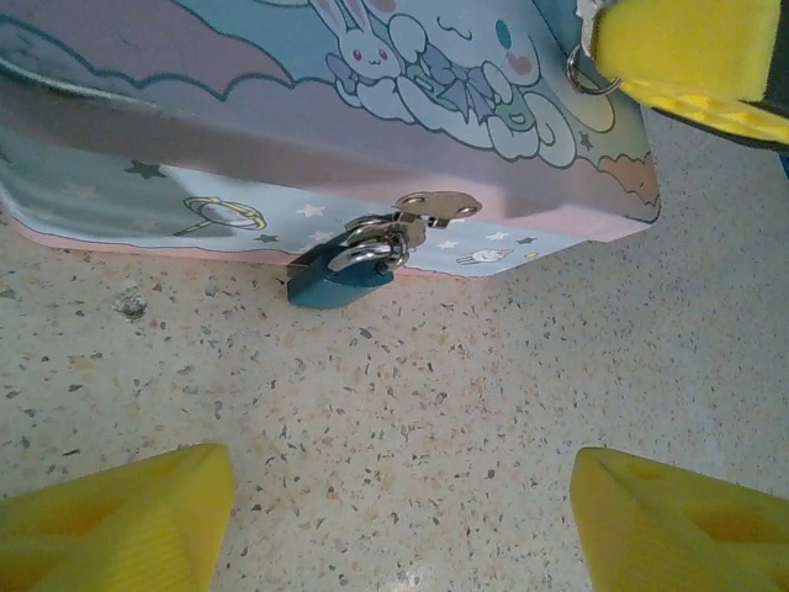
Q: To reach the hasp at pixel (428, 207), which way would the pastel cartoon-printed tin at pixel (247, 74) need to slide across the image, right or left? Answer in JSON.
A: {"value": "right"}
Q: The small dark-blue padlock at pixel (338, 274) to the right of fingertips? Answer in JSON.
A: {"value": false}
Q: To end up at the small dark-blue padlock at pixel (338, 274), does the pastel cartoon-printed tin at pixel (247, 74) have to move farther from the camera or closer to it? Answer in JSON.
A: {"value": "farther"}
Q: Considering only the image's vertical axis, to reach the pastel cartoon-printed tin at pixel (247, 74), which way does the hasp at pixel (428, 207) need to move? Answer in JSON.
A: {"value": "up"}
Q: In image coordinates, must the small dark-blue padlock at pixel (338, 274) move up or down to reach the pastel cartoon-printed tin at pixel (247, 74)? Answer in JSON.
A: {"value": "up"}
